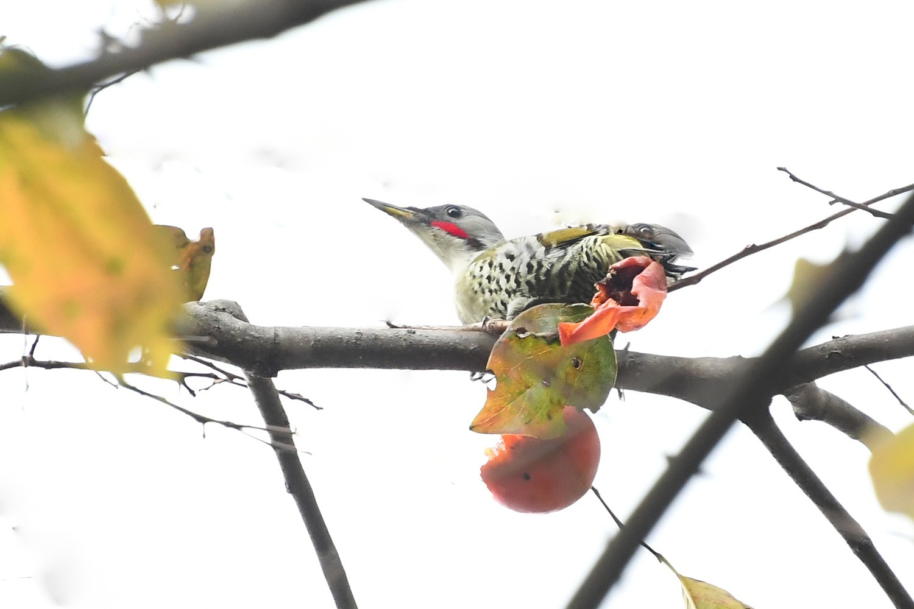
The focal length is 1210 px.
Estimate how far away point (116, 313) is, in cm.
35.6
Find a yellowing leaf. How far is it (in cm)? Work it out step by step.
Position in the image: (545, 373)
Endpoints: (479, 432), (592, 309)
Apparent size = √((592 - 479)² + (432 - 309)²) = 167 px
True size ≈ 7.9 cm
Distance from the camera = focal length × true size / apparent size = 1210 × 7.9 / 167 = 57.2 cm
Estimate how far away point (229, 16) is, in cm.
33.0
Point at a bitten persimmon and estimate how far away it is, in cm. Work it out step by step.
Position in the image: (545, 466)
Endpoints: (489, 490), (599, 442)
Apparent size = √((599 - 489)² + (490 - 442)²) = 120 px
True size ≈ 6.3 cm
Distance from the camera = focal length × true size / apparent size = 1210 × 6.3 / 120 = 63.5 cm
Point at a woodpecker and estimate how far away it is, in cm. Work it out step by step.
Position in the image: (530, 257)
Endpoints: (363, 199), (689, 268)
Apparent size = √((689 - 363)² + (268 - 199)²) = 333 px
True size ≈ 23.1 cm
Distance from the camera = focal length × true size / apparent size = 1210 × 23.1 / 333 = 83.9 cm
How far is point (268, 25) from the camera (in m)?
0.33
